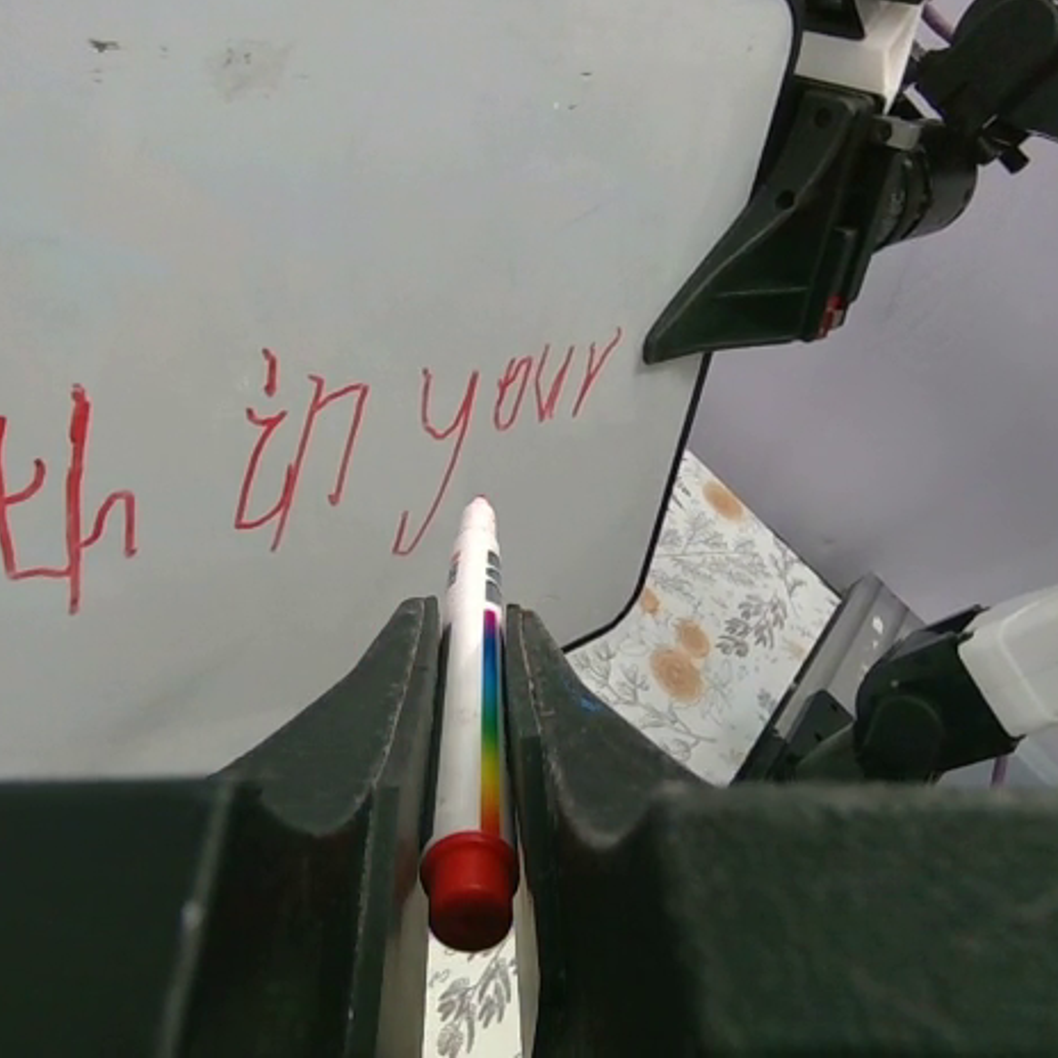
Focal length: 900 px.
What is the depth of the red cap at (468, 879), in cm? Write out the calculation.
True span ≈ 1.1 cm
Endpoints: (468, 833), (468, 951)
Apparent span = 951 - 833 = 118 px
Distance from the camera = focal length * true span / apparent span = 900 * 1.1 / 118 = 8.4 cm
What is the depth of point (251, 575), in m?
0.278
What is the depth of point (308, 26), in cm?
20.1
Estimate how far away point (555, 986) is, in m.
0.065
